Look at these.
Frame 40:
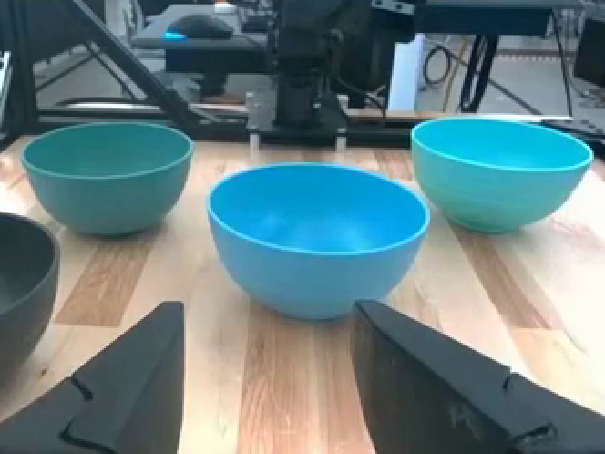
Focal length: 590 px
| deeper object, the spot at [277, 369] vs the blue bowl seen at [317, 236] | the blue bowl seen at [317, 236] |
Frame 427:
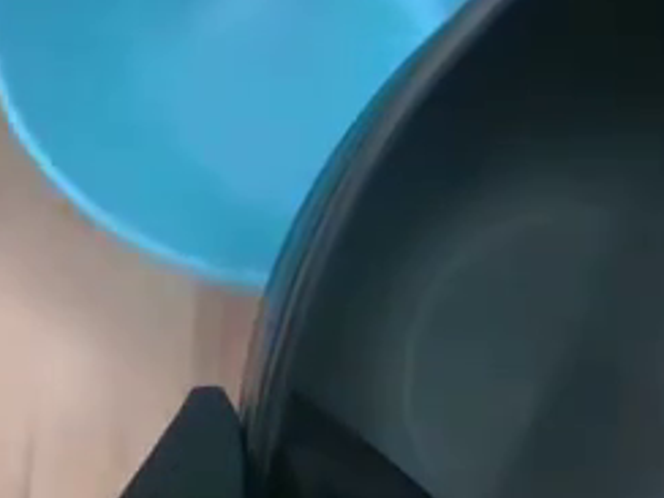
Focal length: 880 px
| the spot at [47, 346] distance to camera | 24.1 cm |
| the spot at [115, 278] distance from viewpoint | 25.0 cm |
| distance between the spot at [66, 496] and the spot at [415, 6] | 18.0 cm |
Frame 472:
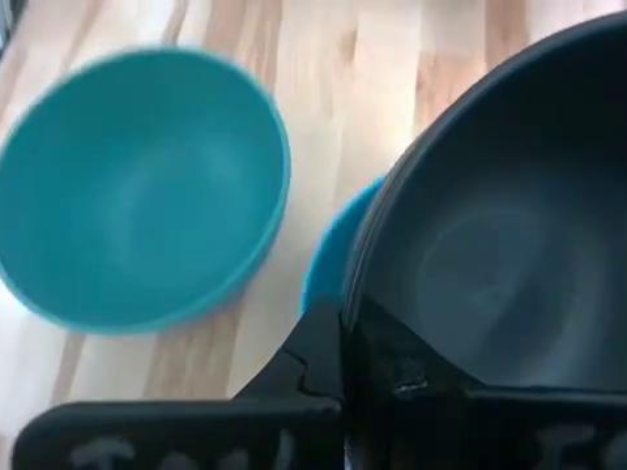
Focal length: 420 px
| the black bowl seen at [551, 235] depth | 14.2 cm |
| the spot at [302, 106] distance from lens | 28.7 cm |
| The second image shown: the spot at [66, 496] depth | 23.0 cm |
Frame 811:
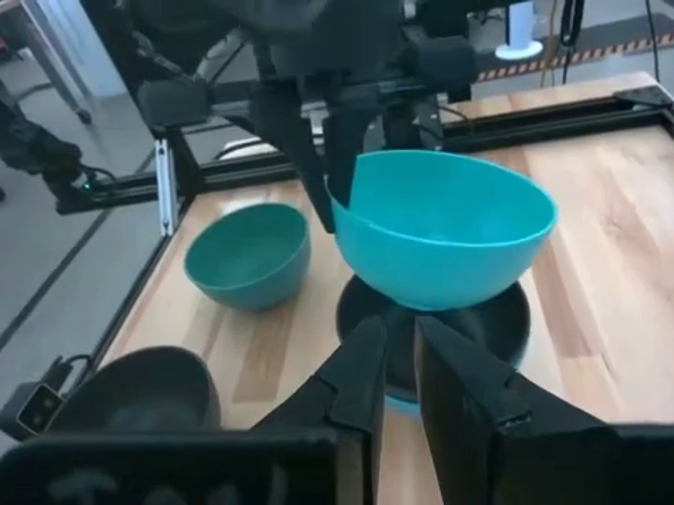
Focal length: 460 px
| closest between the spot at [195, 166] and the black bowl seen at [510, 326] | the black bowl seen at [510, 326] |
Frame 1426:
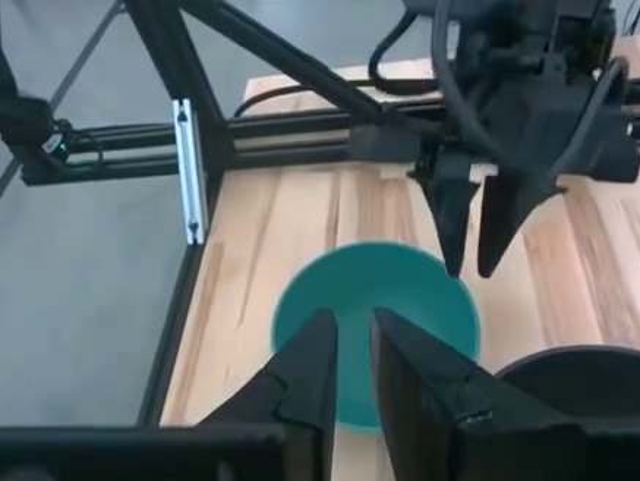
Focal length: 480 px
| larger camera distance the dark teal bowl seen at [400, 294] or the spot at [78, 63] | the spot at [78, 63] |
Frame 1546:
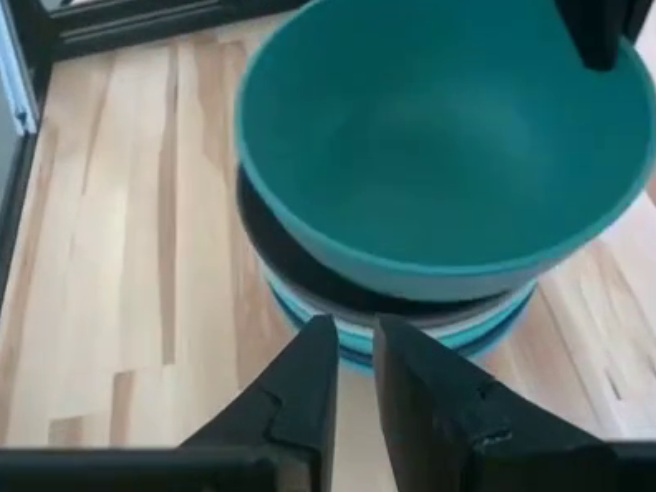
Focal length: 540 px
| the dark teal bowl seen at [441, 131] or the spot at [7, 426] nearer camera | the dark teal bowl seen at [441, 131] |
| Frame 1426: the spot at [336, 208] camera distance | 50.8 cm |
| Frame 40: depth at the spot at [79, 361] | 35.3 cm |
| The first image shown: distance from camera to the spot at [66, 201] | 44.6 cm |
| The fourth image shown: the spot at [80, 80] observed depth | 387.5 cm |
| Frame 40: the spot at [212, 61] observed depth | 105.2 cm |
